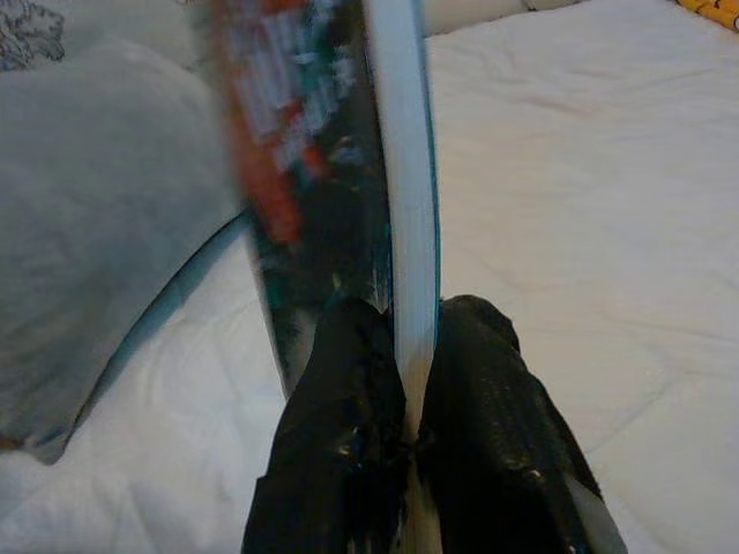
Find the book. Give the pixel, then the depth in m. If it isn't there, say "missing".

(397, 185), 0.07 m

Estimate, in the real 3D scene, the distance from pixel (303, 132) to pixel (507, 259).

Estimated: 0.33 m.

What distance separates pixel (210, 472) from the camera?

Looks like 0.32 m.

